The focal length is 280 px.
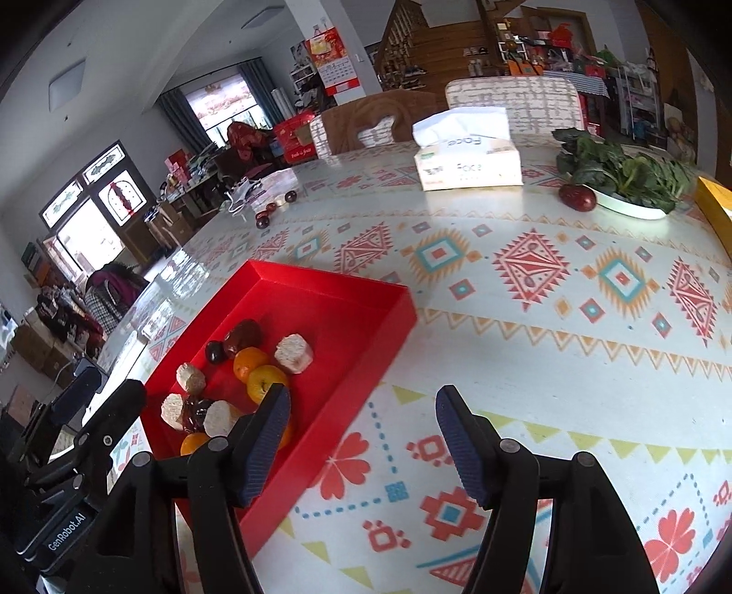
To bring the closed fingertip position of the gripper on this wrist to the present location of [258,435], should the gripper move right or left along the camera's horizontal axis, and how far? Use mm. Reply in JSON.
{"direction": "left", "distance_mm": 34}

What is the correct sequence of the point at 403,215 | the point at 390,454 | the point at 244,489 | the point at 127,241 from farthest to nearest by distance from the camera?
the point at 127,241 → the point at 403,215 → the point at 390,454 → the point at 244,489

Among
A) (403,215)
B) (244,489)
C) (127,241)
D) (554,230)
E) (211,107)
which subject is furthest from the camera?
(211,107)

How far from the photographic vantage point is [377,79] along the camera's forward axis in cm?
202.6

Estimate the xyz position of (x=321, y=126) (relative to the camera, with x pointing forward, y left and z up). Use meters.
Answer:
(0.846, 0.144, 0.685)

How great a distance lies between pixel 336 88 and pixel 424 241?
2646 mm

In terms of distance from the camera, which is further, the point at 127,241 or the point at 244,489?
the point at 127,241

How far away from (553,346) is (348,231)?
0.285 meters

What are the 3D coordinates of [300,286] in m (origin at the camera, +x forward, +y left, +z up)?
(0.302, 0.067, 0.032)

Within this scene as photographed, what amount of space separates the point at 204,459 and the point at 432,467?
0.129 meters

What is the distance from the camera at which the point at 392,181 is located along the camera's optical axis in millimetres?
431

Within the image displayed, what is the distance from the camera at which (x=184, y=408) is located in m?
0.224

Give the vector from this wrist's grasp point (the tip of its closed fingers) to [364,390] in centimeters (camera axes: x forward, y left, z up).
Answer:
(5.7, -0.1, -1.5)

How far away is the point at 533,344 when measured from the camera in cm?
17.0

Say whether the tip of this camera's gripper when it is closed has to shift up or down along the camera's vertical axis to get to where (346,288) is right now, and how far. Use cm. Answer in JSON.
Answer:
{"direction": "up", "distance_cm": 6.0}

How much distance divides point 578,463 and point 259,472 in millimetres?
96

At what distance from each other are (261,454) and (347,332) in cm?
16.7

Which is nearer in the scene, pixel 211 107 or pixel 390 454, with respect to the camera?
pixel 390 454

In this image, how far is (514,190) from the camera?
0.983 feet

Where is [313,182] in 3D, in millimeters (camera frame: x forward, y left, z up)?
(587, 111, 304)

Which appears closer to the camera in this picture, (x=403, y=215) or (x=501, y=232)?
(x=501, y=232)

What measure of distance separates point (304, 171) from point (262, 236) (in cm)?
35.4

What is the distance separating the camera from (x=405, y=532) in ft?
0.405

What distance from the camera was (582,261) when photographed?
19.4 centimetres

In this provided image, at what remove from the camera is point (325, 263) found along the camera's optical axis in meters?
0.328

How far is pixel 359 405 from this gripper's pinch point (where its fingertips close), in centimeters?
6.3

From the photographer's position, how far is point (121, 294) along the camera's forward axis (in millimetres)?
923
